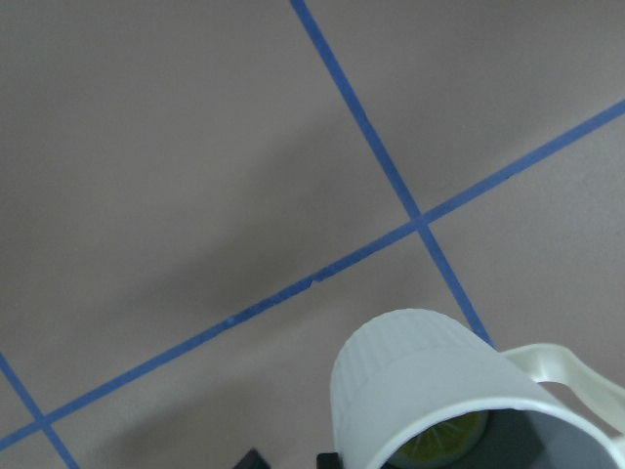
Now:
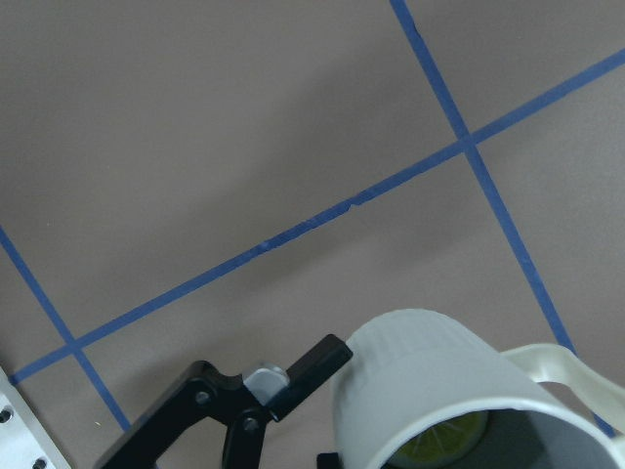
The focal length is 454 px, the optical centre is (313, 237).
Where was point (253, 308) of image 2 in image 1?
[220, 381]
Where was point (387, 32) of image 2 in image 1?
[341, 122]
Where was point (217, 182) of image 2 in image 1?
[183, 261]
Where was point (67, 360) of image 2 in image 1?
[36, 436]
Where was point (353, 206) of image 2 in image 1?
[314, 282]
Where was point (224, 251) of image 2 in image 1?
[191, 327]
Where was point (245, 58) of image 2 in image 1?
[208, 145]
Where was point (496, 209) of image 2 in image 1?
[449, 283]
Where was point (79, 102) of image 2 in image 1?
[46, 186]
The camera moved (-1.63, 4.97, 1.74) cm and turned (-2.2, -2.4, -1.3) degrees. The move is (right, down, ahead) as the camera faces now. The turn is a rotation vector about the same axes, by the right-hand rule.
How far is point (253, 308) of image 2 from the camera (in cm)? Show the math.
Match in image 1: (220, 381)
Lens distortion: small
Corrected for the turn = (220, 381) rotated by (2.2, 2.4, 1.3) degrees = (238, 359)
Shift in y = 359 - 308 = 51 px
Pixels from centre = 359 - 237 = 122 px
Depth = (focal length * move down - pixels from centre * move ahead) / shift = (454 * 4.97 - 122 * 1.74) / 51 = (2256.38 - 212.28) / 51 = 2044.1 / 51 = 40.1 cm
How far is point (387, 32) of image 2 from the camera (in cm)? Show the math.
Match in image 1: (341, 122)
Lens distortion: small
Corrected for the turn = (341, 122) rotated by (2.2, 2.4, 1.3) degrees = (363, 104)
Shift in y = 104 - 32 = 72 px
Pixels from centre = 104 - 237 = -133 px
Depth = (focal length * move down - pixels from centre * move ahead) / shift = (454 * 4.97 - (-133) * 1.74) / 72 = (2256.38 - (-231.42)) / 72 = 2487.8 / 72 = 34.6 cm
